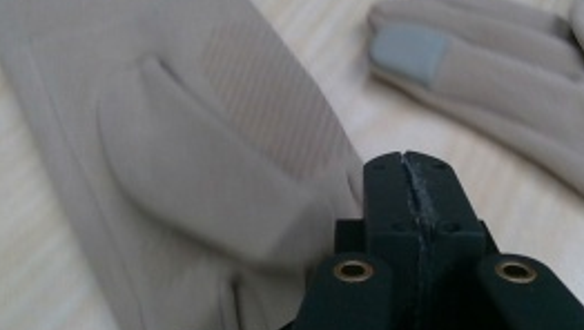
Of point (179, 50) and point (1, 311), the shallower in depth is point (1, 311).
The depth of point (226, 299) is 0.125 m.
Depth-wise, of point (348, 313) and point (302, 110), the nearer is point (348, 313).
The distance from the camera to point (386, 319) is 0.061 m.
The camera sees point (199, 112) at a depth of 0.165 m.
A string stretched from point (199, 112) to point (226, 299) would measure 0.066 m.
